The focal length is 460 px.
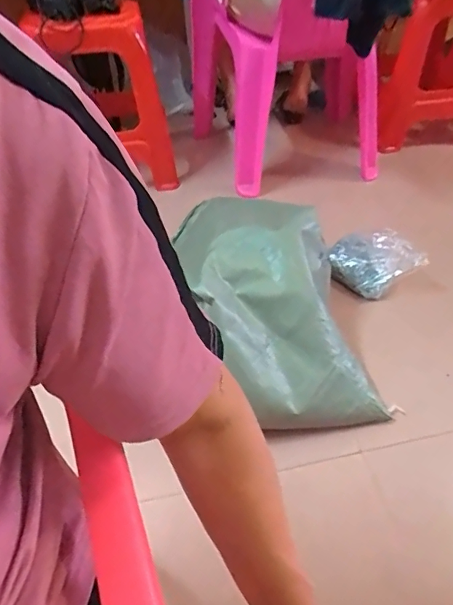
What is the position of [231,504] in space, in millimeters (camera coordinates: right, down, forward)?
(4, 160, 363)

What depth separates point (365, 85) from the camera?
1.307 meters

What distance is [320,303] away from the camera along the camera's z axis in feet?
2.765

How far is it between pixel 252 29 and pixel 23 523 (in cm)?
133.4

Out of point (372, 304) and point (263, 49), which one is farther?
point (263, 49)

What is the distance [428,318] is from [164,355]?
0.967m

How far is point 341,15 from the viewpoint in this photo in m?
1.061

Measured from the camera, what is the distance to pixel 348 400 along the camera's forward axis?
842mm

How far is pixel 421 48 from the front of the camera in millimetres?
1412

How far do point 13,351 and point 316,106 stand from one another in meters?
1.930

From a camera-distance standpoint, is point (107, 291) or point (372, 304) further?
point (372, 304)

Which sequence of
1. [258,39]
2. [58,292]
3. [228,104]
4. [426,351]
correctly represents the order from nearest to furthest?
[58,292] → [426,351] → [258,39] → [228,104]

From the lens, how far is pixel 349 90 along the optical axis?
1390 millimetres

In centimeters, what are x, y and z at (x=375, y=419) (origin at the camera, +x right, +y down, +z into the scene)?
(27.7, 21.7, 85.2)

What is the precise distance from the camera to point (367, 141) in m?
1.377

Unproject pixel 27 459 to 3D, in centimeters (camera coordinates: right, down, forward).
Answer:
(-13.0, 10.2, 29.8)

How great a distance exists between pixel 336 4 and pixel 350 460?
3.281ft

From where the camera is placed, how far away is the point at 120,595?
26.8 cm

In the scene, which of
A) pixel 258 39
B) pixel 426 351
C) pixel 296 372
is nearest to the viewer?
pixel 296 372

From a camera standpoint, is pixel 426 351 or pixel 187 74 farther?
pixel 187 74

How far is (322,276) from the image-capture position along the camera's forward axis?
0.968 m

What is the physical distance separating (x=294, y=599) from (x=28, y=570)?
21.2 centimetres

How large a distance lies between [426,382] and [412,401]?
54 mm
